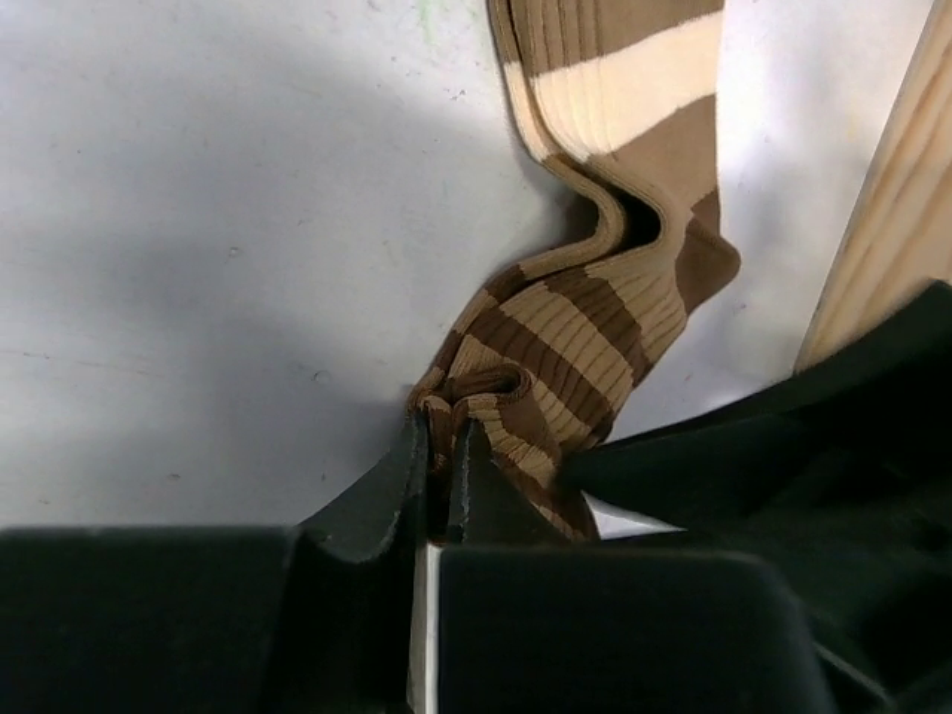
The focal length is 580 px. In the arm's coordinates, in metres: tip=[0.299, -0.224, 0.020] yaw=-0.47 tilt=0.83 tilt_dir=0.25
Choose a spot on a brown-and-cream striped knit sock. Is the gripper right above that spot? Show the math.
Brown-and-cream striped knit sock: at (551, 348)
Spot straight below the gripper: (424, 413)
Error right in the image ~ 0.033 m
Error up in the image ~ 0.016 m
Image right, in the arm's axes = (cos(yaw), sin(yaw)) = (cos(-0.47), sin(-0.47)) = (0.892, -0.453)
Image up, in the arm's axes = (-sin(yaw), cos(yaw)) = (0.453, 0.892)
Move = error right * image right + error up * image up = 0.033 * (0.892, -0.453) + 0.016 * (0.453, 0.892) = (0.037, -0.001) m
Goal = tip + move = (0.299, -0.224) + (0.037, -0.001) = (0.336, -0.225) m
Distance to move = sqrt(0.037**2 + (-0.001)**2) = 0.037 m
Lined up (within 0.02 m)? 0.037 >= 0.02, so no
